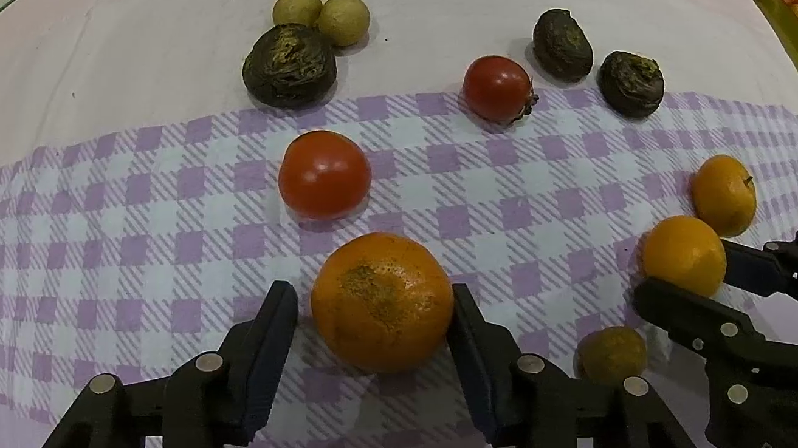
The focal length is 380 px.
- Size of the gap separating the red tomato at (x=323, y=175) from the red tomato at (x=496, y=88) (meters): 0.051
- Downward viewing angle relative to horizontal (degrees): 72
